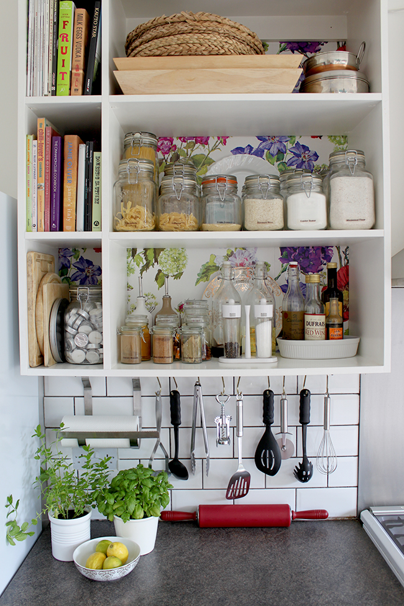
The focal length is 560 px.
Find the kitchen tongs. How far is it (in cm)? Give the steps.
Pixel: (203, 425)
Endpoints: (194, 473), (198, 378)
Span in the image = sqrt((198 - 194)**2 + (473 - 378)**2) = 95 px
Real span ~ 26.7 cm
Depth = focal length * real span / span in the image = 560 * 26.7 / 95 = 157.4 cm
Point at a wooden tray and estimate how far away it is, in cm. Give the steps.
Pixel: (209, 73)
Endpoints: (115, 75), (300, 71)
Span in the image = sqrt((300 - 115)**2 + (75 - 71)**2) = 185 px
Real span ~ 43.3 cm
Depth = focal length * real span / span in the image = 560 * 43.3 / 185 = 131.1 cm
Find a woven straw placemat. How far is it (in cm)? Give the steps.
Pixel: (192, 37)
Endpoints: (126, 38), (258, 37)
Span in the image = sqrt((258 - 126)**2 + (38 - 37)**2) = 132 px
Real span ~ 31.1 cm
Depth = focal length * real span / span in the image = 560 * 31.1 / 132 = 131.9 cm
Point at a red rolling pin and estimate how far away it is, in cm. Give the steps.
Pixel: (244, 516)
Endpoints: (161, 517), (327, 514)
Span in the image = sqrt((327 - 161)**2 + (517 - 514)**2) = 166 px
Real span ~ 45.7 cm
Depth = focal length * real span / span in the image = 560 * 45.7 / 166 = 154.2 cm
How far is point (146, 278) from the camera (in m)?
1.598
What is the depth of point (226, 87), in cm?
133.2
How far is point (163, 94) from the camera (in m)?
1.339
